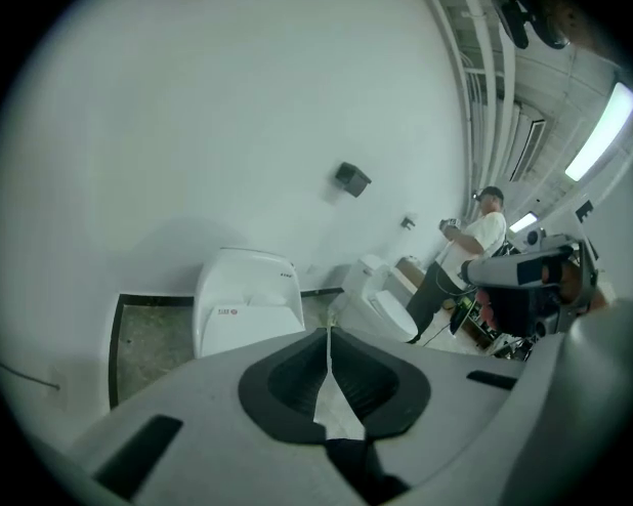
toilet pixel: (248, 302)
